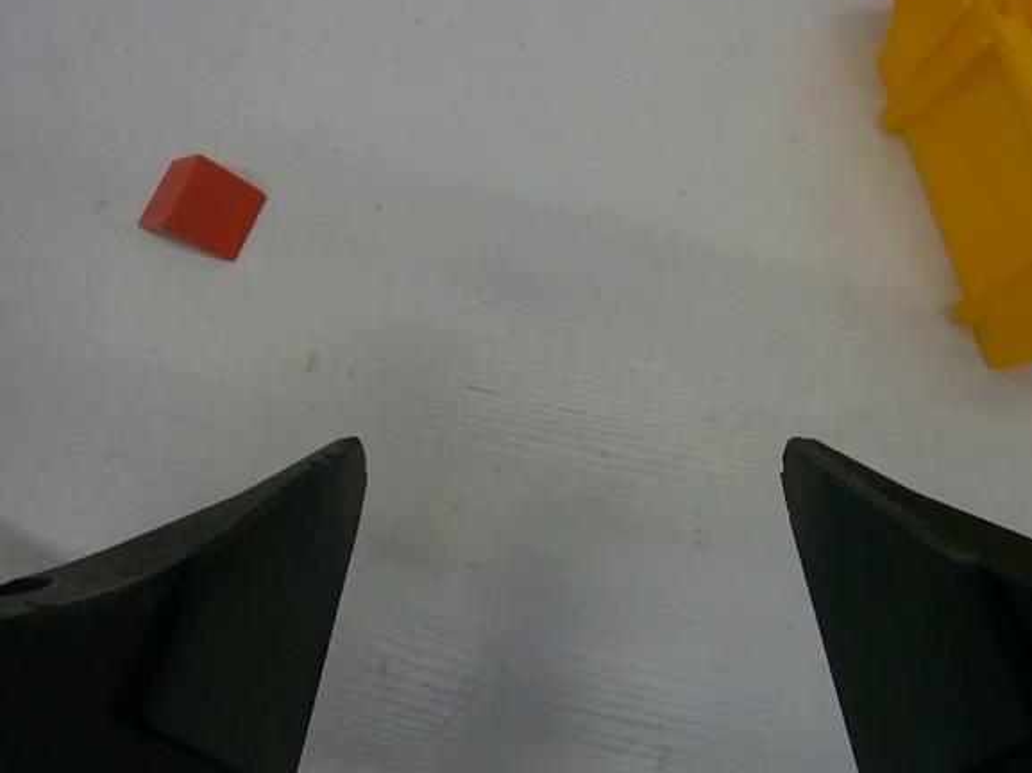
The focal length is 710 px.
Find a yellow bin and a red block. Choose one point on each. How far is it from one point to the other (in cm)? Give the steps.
Yellow bin: at (1011, 61), depth ≈ 22.0 cm
Red block: at (204, 208), depth ≈ 24.7 cm
Difference across the image ≈ 27.3 cm
Depth difference = 24.7 − 22.0 = 2.7 cm
Distance = √(difference across the image² + depth difference²) = √(27.3² + 2.7²) = 27.4 cm
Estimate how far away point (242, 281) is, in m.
0.256
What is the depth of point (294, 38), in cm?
27.7
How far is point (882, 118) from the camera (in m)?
0.291
